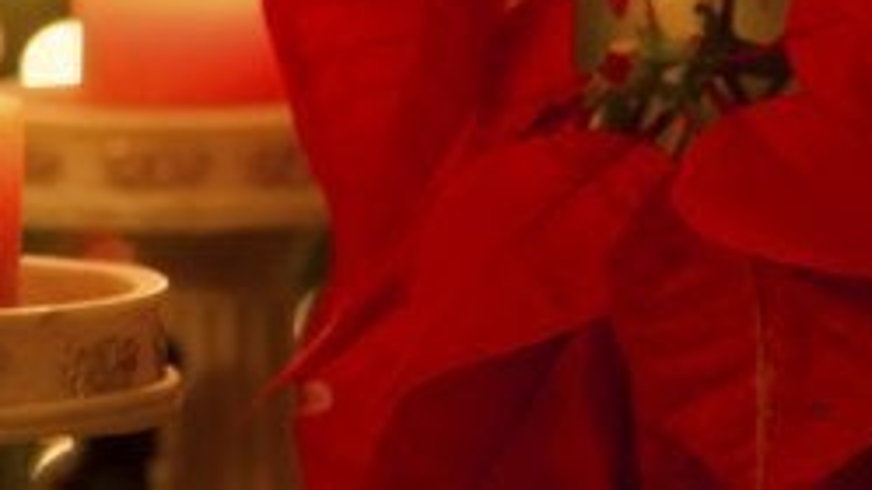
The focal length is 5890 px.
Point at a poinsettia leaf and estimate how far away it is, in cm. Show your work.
Pixel: (478, 281)
Opposite edges: (309, 428), (642, 141)
Apparent size = √((642 - 309)² + (428 - 141)²) = 440 px
Actual size ≈ 7.9 cm
Distance = focal length · actual size / apparent size = 5890 · 7.9 / 440 = 105.8 cm
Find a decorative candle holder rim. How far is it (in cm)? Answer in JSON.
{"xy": [29, 306], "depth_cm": 124.7}
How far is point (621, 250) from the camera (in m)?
1.043
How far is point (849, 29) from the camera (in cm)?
102.3
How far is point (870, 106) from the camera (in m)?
1.021
